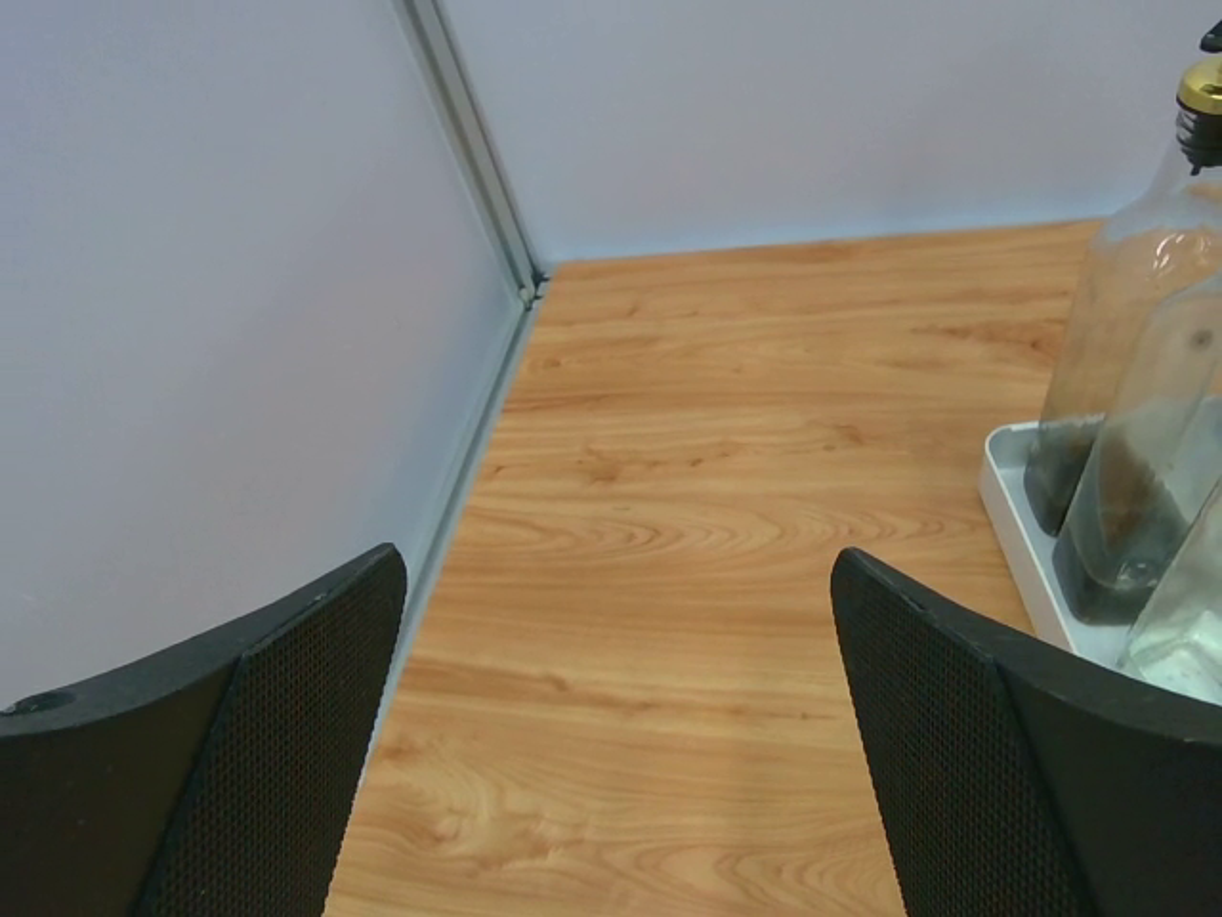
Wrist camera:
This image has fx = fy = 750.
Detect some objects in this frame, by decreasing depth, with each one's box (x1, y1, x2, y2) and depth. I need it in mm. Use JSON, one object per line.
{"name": "white plastic tray", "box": [980, 422, 1128, 669], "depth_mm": 413}
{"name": "clear glass bottle", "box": [1054, 275, 1222, 623], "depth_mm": 321}
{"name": "clear glass bottle", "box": [1025, 57, 1222, 535], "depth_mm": 309}

